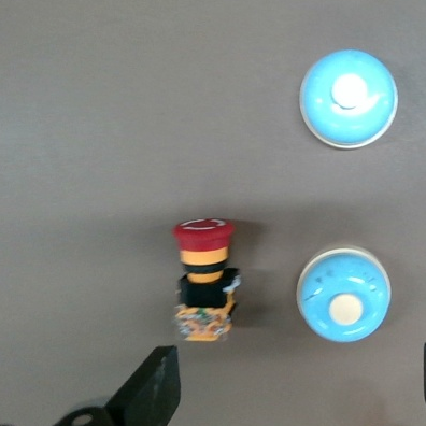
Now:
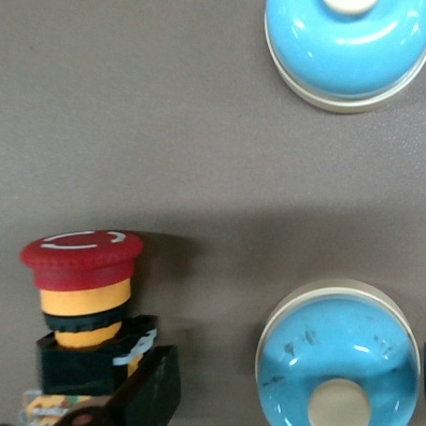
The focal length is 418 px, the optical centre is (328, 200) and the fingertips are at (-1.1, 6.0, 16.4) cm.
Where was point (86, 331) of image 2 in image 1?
[206, 274]
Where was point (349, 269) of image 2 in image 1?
[350, 239]
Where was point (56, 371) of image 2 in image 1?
[192, 294]
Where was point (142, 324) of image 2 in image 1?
[233, 271]
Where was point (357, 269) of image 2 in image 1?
[355, 238]
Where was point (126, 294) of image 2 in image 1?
[226, 254]
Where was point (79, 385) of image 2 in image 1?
[204, 302]
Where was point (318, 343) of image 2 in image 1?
[334, 276]
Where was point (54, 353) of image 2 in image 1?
[190, 285]
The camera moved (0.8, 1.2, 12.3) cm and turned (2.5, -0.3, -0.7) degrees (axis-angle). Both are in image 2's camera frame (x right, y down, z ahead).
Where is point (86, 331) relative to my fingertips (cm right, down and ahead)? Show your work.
In image 1: (206, 274)
Lens distortion: small
Corrected for the turn = (206, 274) rotated by (-2.5, 0.3, 0.7) degrees = (206, 291)
Shift in x = 206 - 86 = 120 px
Pixels from centre = 206 - 328 = -122 px
Depth = (focal length · move right - pixels from centre · move ahead) / shift = (418 · 0.8 - (-122) · 12.3) / 120 = (334.4 - (-1500.6)) / 120 = 1835 / 120 = 15.3 cm
Right of the camera = (x - centre x) · depth / focal length = (86 - 328) · 15.3 / 418 = -8.9 cm
Down from the camera = (y - centre y) · depth / focal length = (331 - 200) · 15.3 / 418 = 4.8 cm
From the fingertips = (right, down, depth) - fingertips = (-8.9, 4.8, 15.3) - (-1.1, 6.0, 16.4) = (-7.8, -1.2, -1.1) cm
Would the fingertips close on that exact spot? no
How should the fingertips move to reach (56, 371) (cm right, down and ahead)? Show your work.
In image 1: (192, 294)
Lens distortion: small
Corrected for the turn = (192, 294) rotated by (-2.5, 0.3, 0.7) degrees = (192, 312)
Shift in x = 192 - 56 = 136 px
Pixels from centre = 192 - 328 = -136 px
Depth = (focal length · move right - pixels from centre · move ahead) / shift = (418 · 0.8 - (-136) · 12.3) / 136 = (334.4 - (-1672.8)) / 136 = 2007.2 / 136 = 14.8 cm
Right of the camera ≈ -9.8 cm
Down from the camera ≈ 6.1 cm
From the fingertips = (right, down, depth) - fingertips = (-9.8, 6.1, 14.8) - (-1.1, 6.0, 16.4) = (-8.7, 0.1, -1.6) cm
Would the fingertips close on that exact spot? no
